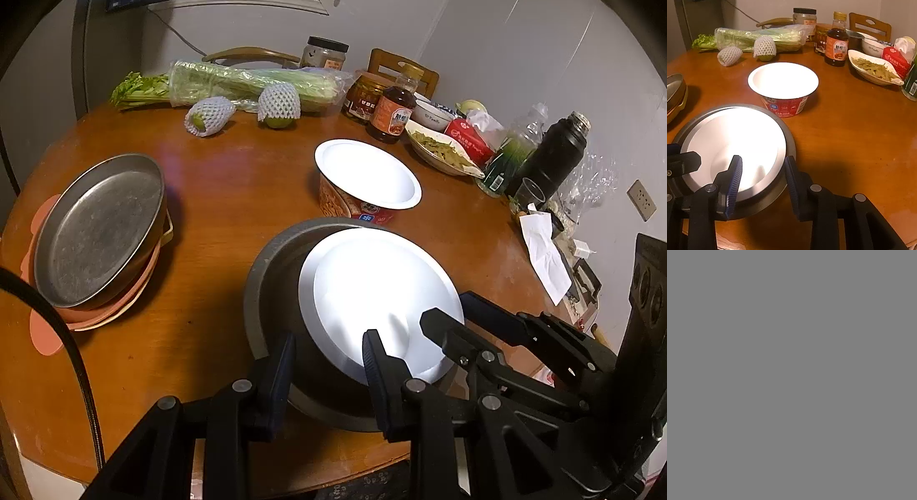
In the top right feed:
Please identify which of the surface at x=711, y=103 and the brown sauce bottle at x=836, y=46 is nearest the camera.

The surface at x=711, y=103

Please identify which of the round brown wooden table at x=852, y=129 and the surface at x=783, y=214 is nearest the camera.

The surface at x=783, y=214

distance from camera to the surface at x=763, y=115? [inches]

Around 6.1 inches

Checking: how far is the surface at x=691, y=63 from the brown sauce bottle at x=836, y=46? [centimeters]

Around 45.2 centimeters

